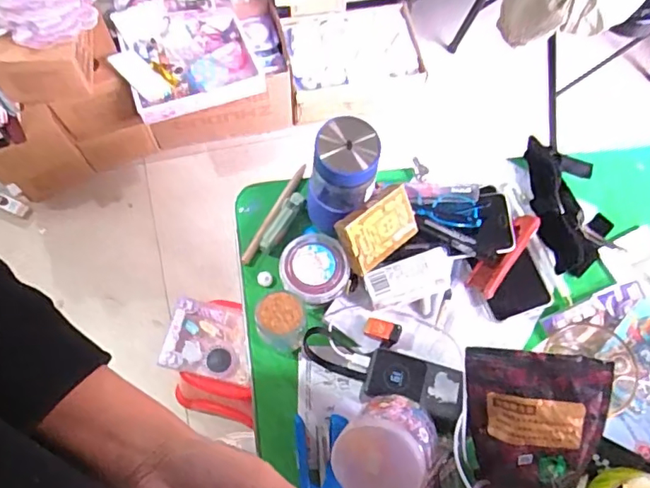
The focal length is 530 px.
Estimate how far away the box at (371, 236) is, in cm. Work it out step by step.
Edge pixels: (345, 253), (411, 204)
Physical size ~ 8.8 cm
Size in pixels = sqrt((411 - 345)**2 + (253 - 204)**2) = 82 px
Depth = focal length * physical size / size in pixels = 530 * 8.8 / 82 = 56.9 cm
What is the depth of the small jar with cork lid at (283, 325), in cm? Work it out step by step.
Edge pixels: (282, 291), (282, 351)
Physical size ~ 6.3 cm
Size in pixels = 351 - 291 = 60 px
Depth = focal length * physical size / size in pixels = 530 * 6.3 / 60 = 55.6 cm
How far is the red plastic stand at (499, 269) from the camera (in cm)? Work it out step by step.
Edge pixels: (530, 214), (477, 292)
Physical size ~ 10.7 cm
Size in pixels = sqrt((530 - 477)**2 + (292 - 214)**2) = 94 px
Depth = focal length * physical size / size in pixels = 530 * 10.7 / 94 = 60.3 cm
